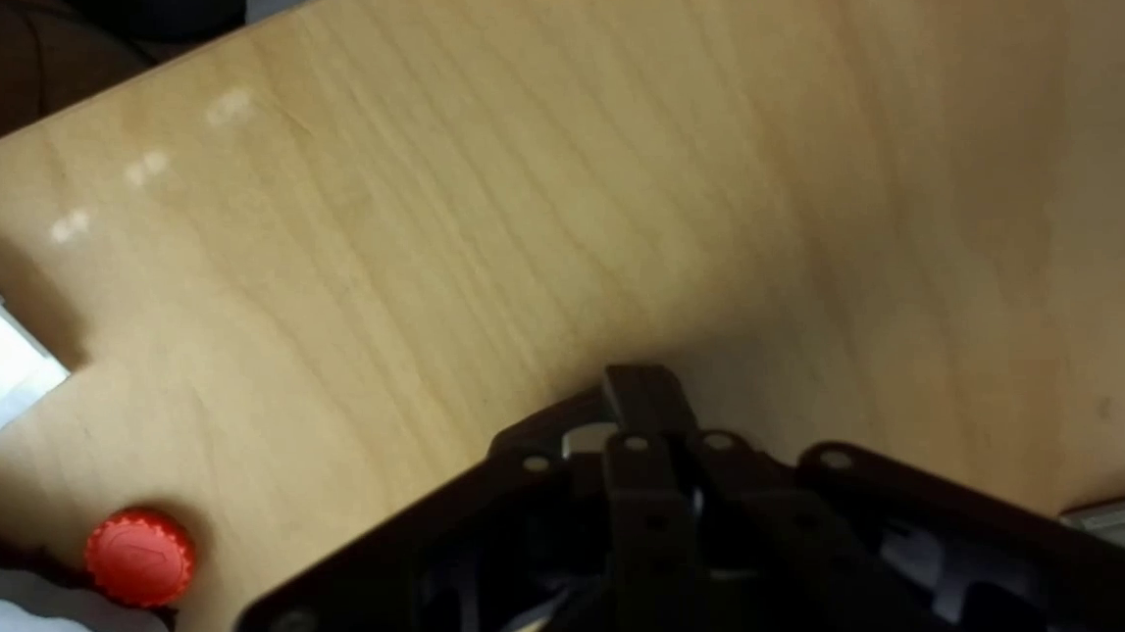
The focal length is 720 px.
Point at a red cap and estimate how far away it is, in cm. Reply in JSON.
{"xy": [140, 557], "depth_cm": 21.6}
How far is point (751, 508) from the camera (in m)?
0.102
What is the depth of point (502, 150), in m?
0.180
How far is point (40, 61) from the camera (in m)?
0.876
